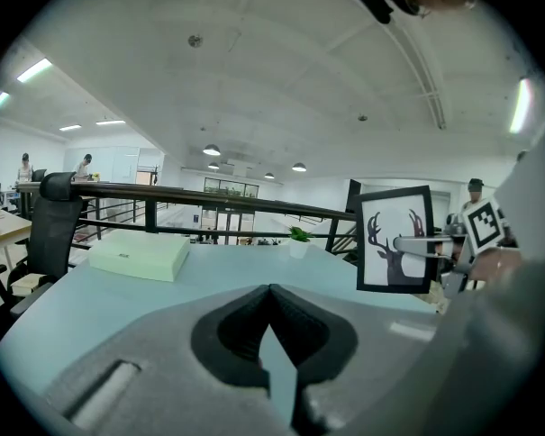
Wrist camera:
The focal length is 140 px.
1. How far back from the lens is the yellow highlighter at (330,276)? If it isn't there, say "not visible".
not visible
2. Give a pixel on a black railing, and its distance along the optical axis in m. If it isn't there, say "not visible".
(208,195), 0.71 m
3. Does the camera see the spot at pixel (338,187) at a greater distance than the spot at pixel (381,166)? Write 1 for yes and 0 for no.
1
